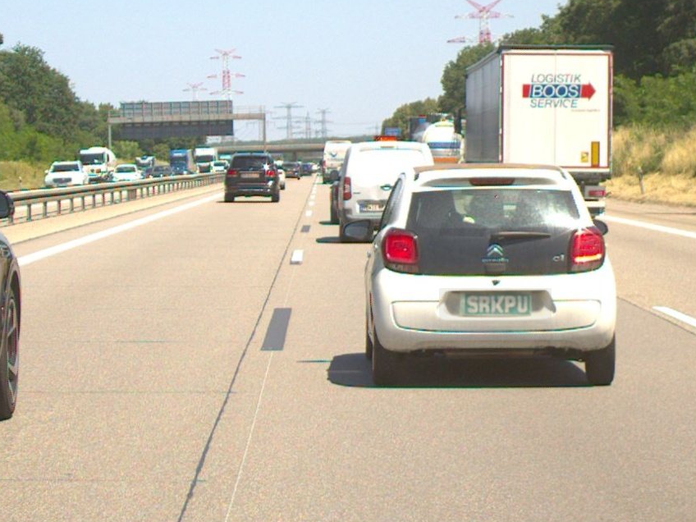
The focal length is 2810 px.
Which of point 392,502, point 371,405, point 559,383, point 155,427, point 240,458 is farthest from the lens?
point 559,383

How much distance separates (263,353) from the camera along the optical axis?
20.7m

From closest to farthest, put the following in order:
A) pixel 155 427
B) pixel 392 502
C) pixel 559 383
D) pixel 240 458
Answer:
1. pixel 392 502
2. pixel 240 458
3. pixel 155 427
4. pixel 559 383

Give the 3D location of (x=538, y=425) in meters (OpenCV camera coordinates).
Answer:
(1.04, 0.89, 15.48)

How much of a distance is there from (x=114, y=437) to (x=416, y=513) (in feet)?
10.9

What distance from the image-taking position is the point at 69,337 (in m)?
22.5

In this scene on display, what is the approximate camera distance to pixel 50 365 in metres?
19.5

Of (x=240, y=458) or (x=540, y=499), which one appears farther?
(x=240, y=458)

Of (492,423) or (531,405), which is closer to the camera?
(492,423)

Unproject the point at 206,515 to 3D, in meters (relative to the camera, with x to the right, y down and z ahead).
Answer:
(-0.59, 1.05, 11.72)

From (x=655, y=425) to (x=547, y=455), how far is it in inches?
66.4

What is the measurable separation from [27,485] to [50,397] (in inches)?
173

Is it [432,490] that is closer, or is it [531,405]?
[432,490]

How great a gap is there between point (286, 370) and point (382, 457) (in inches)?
221

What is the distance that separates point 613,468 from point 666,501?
1292 mm

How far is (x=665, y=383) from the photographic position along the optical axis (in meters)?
18.1

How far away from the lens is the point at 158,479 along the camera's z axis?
1288cm

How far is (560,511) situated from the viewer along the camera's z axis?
11895 millimetres

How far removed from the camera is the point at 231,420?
15827mm

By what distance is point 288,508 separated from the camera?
12.0 m

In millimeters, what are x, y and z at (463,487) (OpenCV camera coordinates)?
(522, 1021, 12812)

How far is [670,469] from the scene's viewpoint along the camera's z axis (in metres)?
13.4

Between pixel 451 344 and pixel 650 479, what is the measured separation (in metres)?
4.00
